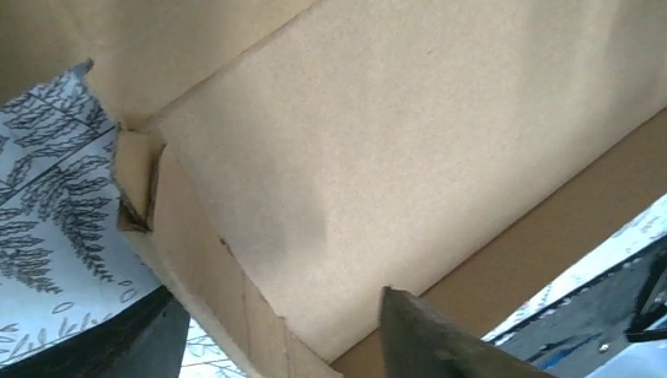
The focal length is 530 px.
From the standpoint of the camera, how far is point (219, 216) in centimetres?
13.9

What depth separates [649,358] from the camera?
49.9cm

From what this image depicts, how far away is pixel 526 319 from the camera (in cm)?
30.2

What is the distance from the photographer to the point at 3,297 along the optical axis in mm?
117

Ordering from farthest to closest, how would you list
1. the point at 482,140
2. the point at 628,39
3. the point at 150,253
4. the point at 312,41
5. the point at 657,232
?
the point at 657,232 > the point at 628,39 > the point at 482,140 > the point at 312,41 > the point at 150,253

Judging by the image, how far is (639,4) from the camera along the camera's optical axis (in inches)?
7.98

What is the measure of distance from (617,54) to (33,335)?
21.9cm

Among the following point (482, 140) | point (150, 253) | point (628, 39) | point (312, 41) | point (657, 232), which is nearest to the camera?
point (150, 253)

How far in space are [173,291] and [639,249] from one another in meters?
0.33

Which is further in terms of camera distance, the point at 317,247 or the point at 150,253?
the point at 317,247

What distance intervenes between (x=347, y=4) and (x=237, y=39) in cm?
3.0

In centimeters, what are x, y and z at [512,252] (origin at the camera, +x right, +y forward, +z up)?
(7.3, 22.1, -2.6)

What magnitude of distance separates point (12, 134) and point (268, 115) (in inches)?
2.27

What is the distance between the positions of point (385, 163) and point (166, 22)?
8.1cm

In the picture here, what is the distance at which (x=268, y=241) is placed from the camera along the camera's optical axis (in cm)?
15.4

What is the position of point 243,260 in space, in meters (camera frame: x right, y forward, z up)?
(-0.026, 0.152, -0.021)

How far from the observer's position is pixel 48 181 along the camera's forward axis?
0.366 ft

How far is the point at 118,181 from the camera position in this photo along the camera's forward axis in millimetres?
96

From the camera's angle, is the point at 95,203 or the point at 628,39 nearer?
the point at 95,203

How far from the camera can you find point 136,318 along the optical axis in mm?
108

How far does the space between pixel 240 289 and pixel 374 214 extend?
0.173ft

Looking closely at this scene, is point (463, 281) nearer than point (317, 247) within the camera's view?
No

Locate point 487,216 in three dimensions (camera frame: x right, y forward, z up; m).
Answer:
(0.061, 0.215, -0.011)
